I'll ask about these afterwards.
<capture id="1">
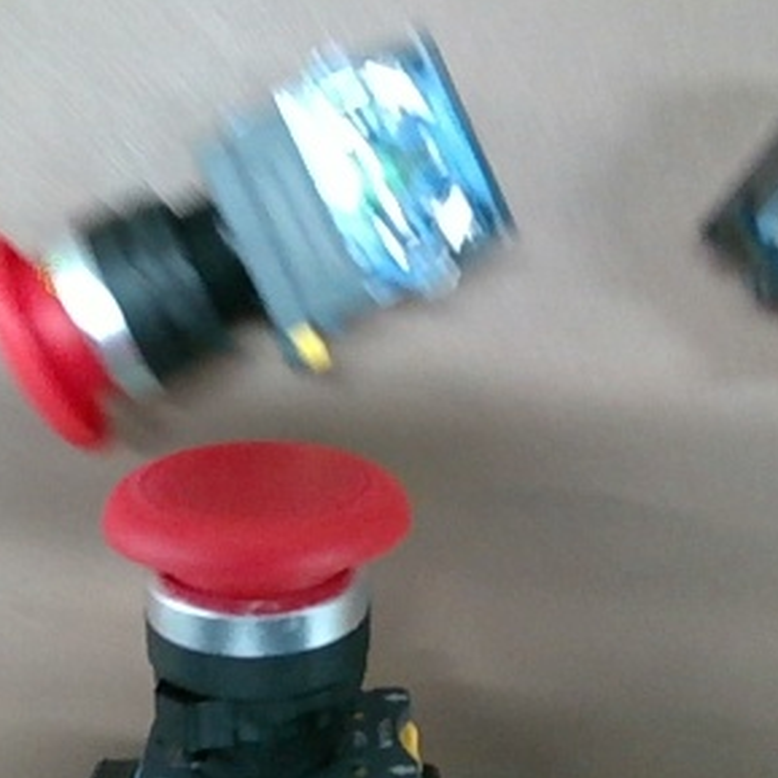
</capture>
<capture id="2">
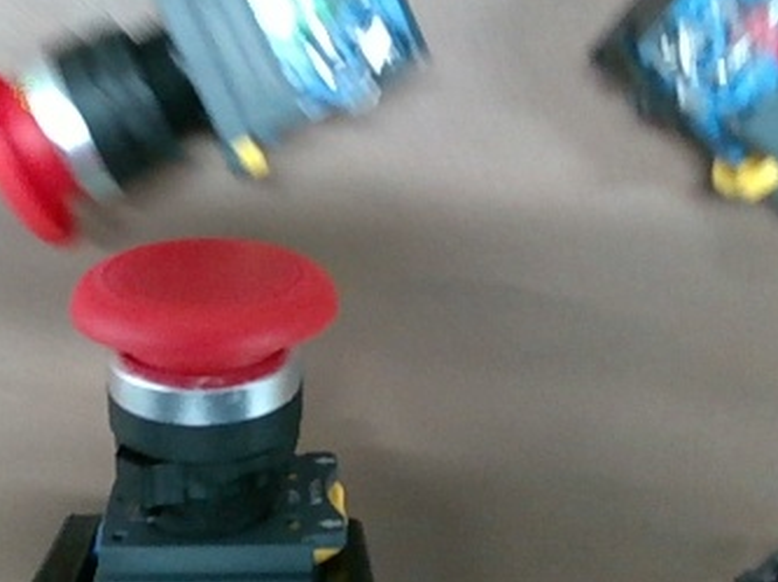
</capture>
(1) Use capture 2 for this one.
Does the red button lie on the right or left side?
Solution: left
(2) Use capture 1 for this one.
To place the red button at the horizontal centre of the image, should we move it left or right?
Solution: right
